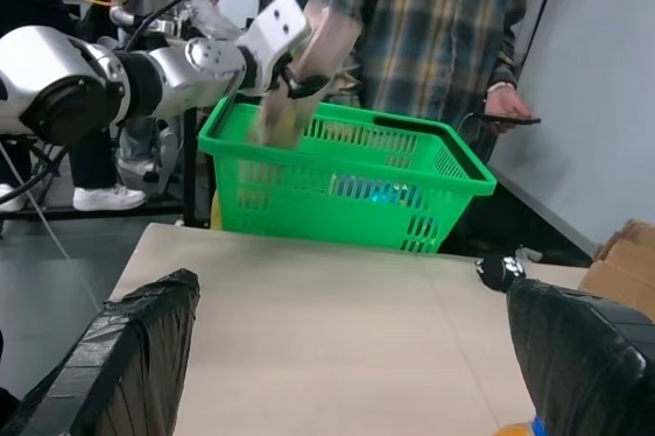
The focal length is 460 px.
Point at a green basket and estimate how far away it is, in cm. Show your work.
Pixel: (371, 178)
Edge pixels: (214, 160), (492, 192)
Size in pixels = sqrt((492 - 214)^2 + (192 - 160)^2) = 280 px
True size: about 36.8 cm
Distance = focal length * true size / size in pixels = 460 * 36.8 / 280 = 60.5 cm
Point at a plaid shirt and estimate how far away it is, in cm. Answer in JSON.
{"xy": [435, 44], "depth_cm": 92.8}
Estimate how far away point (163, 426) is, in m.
0.078
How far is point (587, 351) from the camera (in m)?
0.072
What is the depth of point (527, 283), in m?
0.098
